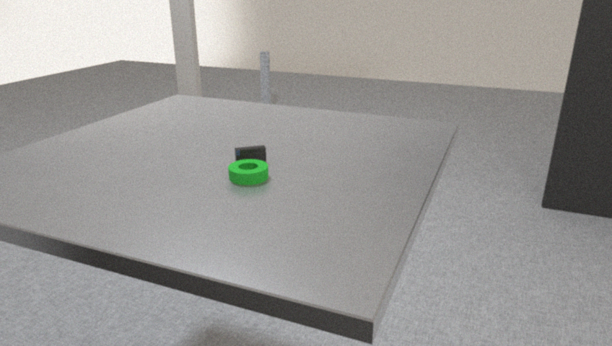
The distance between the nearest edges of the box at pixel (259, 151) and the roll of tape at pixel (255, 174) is 0.020 m.
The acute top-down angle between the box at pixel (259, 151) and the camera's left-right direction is 17 degrees.
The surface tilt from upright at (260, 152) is 0 degrees.
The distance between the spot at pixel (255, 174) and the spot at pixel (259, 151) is 0.087 m.
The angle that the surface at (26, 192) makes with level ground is 0 degrees.
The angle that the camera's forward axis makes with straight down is 68 degrees.
